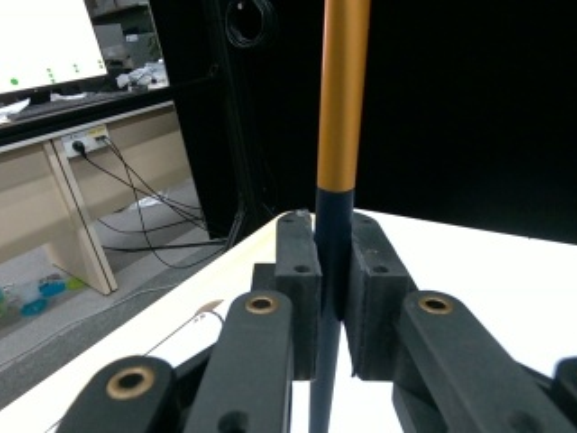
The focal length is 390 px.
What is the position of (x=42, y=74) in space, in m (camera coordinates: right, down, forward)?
(-0.978, -0.563, 1.555)

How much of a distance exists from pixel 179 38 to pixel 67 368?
113.7 cm

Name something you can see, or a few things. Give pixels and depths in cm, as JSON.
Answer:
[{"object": "monitor", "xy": [9, 46], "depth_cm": 147.5}]

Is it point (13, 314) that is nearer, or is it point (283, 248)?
point (283, 248)

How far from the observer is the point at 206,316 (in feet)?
1.307

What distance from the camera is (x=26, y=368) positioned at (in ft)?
4.376

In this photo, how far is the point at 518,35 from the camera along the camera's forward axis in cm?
79.2

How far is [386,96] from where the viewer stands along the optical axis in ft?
3.343

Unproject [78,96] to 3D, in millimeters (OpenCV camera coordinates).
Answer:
(-874, -499, 1628)

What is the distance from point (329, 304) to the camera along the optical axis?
95mm

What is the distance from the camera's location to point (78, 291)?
1.722 m

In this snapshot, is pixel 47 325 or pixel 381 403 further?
pixel 47 325

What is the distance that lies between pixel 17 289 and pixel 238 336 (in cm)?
209.2

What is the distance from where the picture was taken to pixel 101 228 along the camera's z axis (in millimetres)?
2202

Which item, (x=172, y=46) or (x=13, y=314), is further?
(x=13, y=314)

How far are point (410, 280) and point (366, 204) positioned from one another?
113.7cm

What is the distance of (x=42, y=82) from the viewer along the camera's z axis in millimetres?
1561

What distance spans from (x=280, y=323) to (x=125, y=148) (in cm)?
164.7
